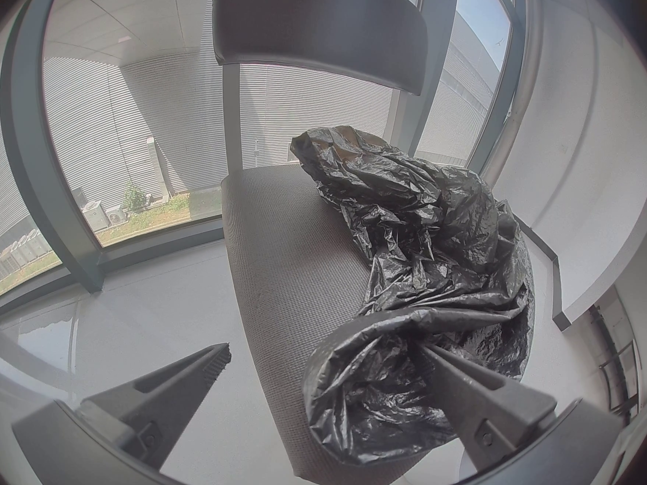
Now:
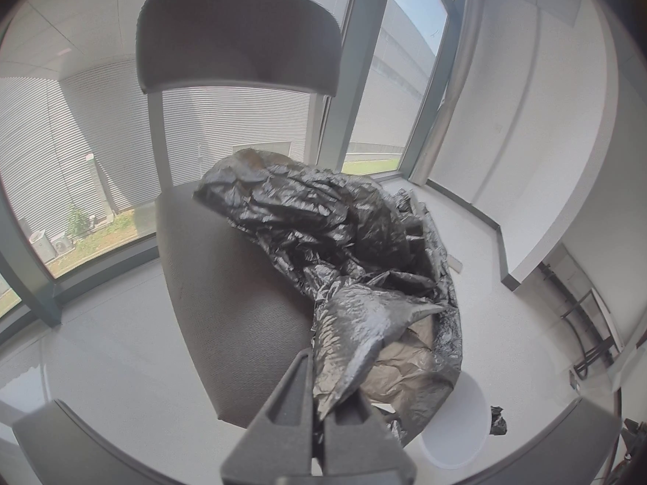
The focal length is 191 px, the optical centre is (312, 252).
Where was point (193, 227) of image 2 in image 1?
[268, 216]
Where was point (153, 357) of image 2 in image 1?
[189, 341]
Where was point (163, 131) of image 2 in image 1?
[237, 108]
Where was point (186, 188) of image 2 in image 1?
[257, 173]
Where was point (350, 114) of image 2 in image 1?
[419, 118]
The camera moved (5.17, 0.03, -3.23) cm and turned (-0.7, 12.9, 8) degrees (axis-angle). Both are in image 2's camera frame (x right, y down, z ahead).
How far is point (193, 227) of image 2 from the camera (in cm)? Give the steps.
Same point in image 1: (268, 216)
Lens distortion: too large to triangulate
Depth ≈ 20.7 cm
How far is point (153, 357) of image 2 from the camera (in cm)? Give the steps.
Same point in image 1: (189, 341)
Lens distortion: too large to triangulate
Depth ≈ 41.1 cm
